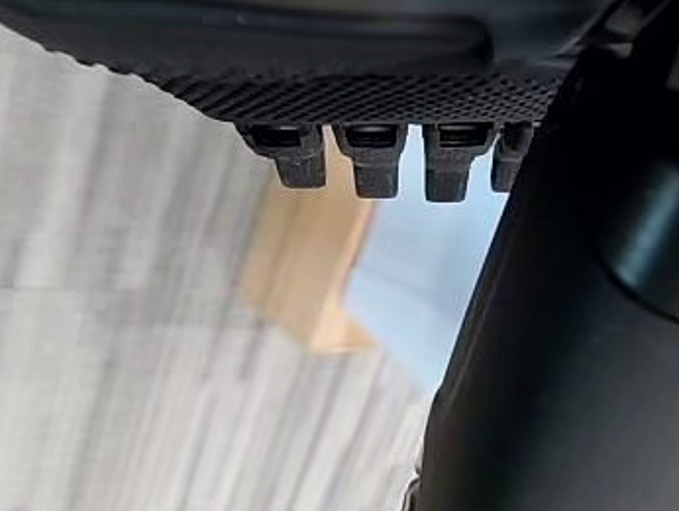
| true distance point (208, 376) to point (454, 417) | 89.2 cm |
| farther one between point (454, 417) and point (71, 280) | point (71, 280) |
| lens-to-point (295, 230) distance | 75.5 cm |
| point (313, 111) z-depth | 10.0 cm |
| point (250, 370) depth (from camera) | 97.6 cm |
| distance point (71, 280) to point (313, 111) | 68.8 cm |
